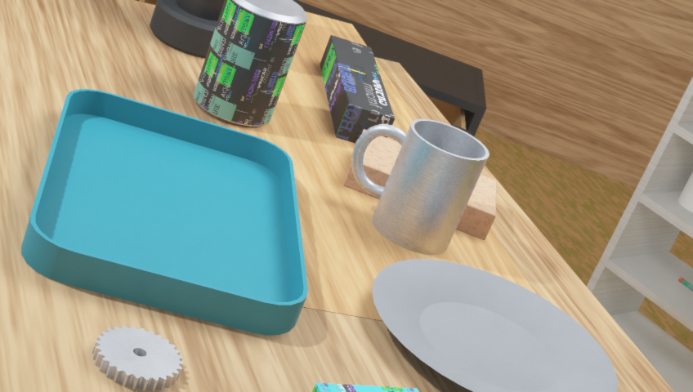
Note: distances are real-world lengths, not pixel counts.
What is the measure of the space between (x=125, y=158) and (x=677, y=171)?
6.169 ft

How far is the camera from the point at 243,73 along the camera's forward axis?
108.4 centimetres

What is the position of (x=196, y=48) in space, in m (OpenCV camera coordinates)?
(-0.148, -0.145, 1.222)

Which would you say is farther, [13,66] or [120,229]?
[13,66]

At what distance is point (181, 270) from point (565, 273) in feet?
1.259

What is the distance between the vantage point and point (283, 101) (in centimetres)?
120.6

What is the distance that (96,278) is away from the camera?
2.564 ft

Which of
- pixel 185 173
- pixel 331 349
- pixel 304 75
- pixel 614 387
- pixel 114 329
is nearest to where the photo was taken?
pixel 114 329

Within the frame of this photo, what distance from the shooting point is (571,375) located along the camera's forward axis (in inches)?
35.37

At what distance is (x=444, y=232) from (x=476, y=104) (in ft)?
4.087

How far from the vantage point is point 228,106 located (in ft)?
3.597

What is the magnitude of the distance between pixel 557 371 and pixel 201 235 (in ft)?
0.908

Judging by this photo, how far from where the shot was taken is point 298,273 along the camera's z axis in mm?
864

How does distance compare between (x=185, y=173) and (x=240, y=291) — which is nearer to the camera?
(x=240, y=291)

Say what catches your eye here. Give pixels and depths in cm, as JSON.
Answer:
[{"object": "mug", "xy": [422, 183], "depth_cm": 98.6}, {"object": "box", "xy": [354, 89], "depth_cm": 119.8}]

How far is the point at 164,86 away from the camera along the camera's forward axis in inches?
44.57

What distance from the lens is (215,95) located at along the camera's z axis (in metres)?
1.097

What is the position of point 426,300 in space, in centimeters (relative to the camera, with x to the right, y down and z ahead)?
(5.9, 7.8, 92.5)
